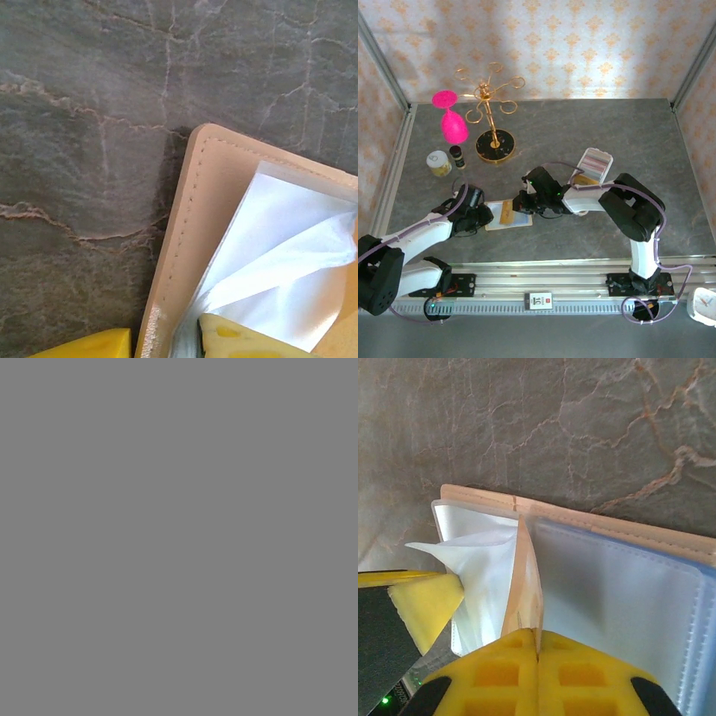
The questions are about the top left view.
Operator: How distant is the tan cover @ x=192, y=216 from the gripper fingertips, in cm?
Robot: My estimate: 3.3 centimetres.
